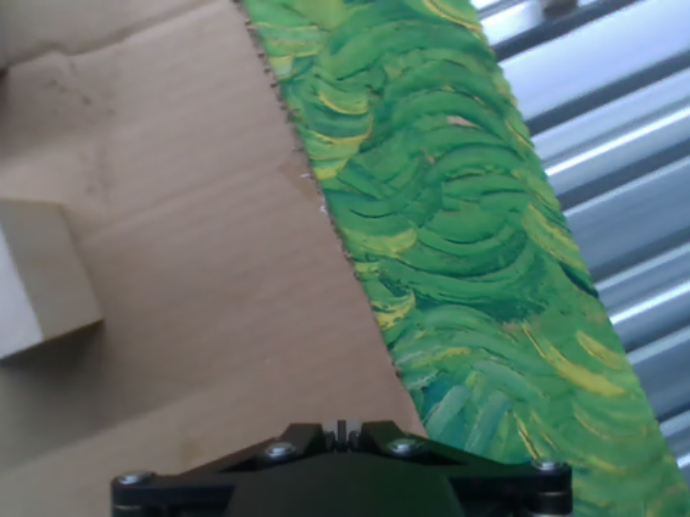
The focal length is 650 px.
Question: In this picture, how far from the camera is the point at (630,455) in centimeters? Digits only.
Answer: 31.9

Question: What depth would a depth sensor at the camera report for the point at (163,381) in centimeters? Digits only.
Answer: 31.0

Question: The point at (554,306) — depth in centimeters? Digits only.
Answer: 31.6

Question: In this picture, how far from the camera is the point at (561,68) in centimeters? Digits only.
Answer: 31.2

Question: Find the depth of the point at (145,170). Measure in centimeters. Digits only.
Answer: 30.5

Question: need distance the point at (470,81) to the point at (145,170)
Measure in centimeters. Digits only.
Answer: 16.0

